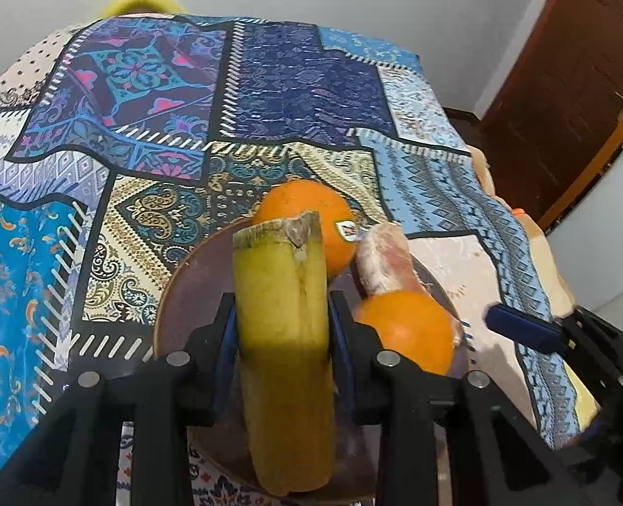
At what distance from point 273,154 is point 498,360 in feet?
0.895

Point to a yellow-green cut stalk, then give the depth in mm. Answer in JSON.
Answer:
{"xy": [284, 300], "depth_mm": 94}

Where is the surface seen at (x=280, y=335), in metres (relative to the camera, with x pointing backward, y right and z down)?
(-0.094, -0.009, 0.026)

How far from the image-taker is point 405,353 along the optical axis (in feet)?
0.452

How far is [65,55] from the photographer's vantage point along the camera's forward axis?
0.199 m

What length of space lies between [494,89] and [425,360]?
7.404ft

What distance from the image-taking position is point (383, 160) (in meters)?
0.310

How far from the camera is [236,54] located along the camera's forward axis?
12.75 inches

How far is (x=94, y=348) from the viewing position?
13.5cm

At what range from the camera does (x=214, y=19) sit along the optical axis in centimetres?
35.0

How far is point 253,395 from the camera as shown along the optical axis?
9.9cm

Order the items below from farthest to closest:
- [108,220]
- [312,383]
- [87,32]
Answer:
[87,32] > [108,220] > [312,383]

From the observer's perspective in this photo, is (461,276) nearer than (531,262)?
Yes

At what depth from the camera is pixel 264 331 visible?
0.095 metres

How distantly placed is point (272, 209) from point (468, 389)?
0.142 meters

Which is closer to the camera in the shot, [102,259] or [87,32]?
[102,259]

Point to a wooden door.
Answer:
(582, 77)

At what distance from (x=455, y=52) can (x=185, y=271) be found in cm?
187.9

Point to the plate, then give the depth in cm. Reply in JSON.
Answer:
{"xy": [195, 281], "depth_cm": 17.1}

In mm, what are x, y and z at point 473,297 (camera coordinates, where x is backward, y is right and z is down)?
(-236, 140, 41)

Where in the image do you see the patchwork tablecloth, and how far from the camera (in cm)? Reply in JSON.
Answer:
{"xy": [36, 251], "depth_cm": 13.3}
